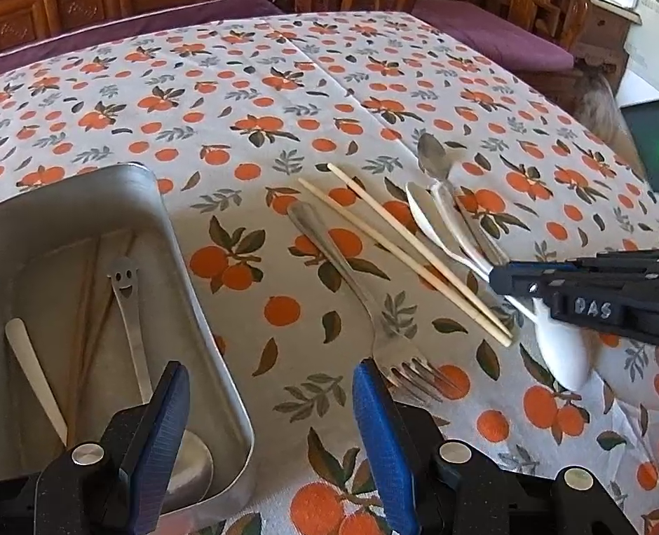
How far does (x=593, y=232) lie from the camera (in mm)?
333

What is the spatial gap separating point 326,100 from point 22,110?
0.363 meters

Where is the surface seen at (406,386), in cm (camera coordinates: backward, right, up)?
(-22.5, 4.3, -6.4)

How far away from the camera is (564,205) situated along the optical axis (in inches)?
13.91

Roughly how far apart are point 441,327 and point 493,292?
0.051 metres

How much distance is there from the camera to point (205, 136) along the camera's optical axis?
36.6cm

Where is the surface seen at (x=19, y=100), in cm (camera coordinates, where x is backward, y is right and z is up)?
(-41.6, -38.9, 21.8)

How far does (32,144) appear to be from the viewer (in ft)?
1.140

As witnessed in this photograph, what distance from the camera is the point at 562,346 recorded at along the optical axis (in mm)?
221

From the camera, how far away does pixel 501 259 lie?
296 millimetres

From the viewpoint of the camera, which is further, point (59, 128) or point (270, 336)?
point (59, 128)

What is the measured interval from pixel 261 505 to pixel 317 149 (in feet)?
0.930

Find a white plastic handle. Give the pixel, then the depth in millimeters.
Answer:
(31,376), 187 millimeters

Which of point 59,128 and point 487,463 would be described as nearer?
point 487,463

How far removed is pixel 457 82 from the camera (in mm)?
506

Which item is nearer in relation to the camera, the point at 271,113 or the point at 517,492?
the point at 517,492

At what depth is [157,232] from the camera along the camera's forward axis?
0.272m

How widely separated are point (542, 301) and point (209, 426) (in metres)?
0.195

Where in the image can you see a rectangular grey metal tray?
(195, 306)
